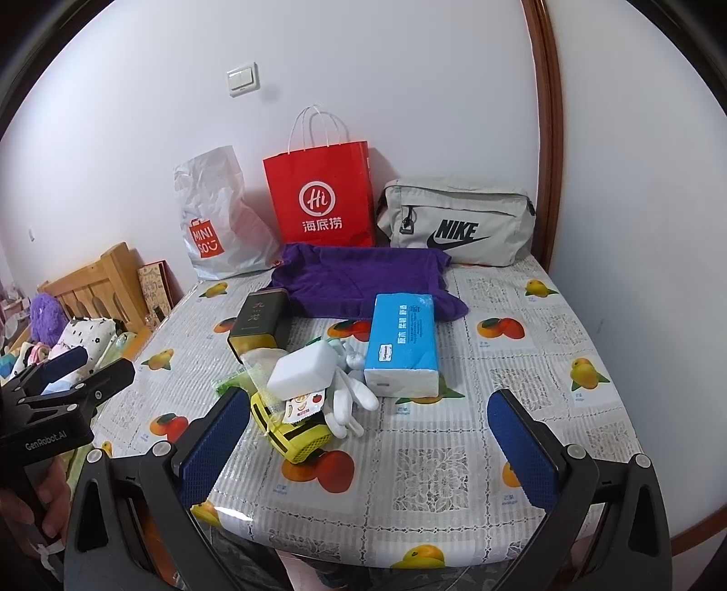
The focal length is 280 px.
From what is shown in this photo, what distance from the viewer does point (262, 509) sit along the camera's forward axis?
22.9cm

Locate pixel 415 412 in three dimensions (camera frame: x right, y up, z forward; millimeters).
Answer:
(55, -126, 323)

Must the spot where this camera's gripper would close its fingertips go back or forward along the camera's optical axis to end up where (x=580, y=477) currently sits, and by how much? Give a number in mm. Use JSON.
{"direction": "back", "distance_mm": 80}

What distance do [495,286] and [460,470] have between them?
38.3cm

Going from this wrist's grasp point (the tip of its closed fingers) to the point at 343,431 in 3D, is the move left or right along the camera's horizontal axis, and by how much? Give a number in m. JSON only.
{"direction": "left", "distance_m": 0.029}

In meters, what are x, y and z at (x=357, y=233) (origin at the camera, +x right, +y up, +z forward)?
(-0.028, 0.179, 0.646)

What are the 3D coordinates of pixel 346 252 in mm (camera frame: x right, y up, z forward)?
(-53, 132, 639)

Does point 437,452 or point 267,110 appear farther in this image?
point 267,110

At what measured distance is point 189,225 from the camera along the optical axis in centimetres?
55.1

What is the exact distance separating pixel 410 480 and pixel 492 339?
9.99 inches

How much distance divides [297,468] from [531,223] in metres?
0.711

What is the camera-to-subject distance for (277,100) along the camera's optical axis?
21.69 inches

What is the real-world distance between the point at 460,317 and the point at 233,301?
47.4 cm

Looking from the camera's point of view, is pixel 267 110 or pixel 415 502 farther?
pixel 267 110

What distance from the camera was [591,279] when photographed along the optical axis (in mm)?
520

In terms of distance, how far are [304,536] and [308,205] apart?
623mm

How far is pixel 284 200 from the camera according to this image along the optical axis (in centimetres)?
60.6

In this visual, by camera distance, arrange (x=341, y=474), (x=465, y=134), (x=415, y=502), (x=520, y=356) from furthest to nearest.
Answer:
1. (x=465, y=134)
2. (x=520, y=356)
3. (x=341, y=474)
4. (x=415, y=502)

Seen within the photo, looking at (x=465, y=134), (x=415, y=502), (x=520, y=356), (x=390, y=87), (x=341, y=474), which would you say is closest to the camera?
(x=415, y=502)

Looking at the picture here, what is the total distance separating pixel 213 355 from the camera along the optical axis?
0.440 metres

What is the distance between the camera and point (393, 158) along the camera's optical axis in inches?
25.44

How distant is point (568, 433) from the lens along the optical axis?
10.03 inches

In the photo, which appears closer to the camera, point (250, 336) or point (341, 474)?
point (341, 474)

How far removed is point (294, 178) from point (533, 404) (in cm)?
62.9

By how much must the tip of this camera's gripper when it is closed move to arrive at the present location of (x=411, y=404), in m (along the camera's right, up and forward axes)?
(0.052, -0.083, 0.204)

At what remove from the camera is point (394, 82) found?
523mm

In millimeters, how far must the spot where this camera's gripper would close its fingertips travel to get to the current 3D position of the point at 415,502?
192
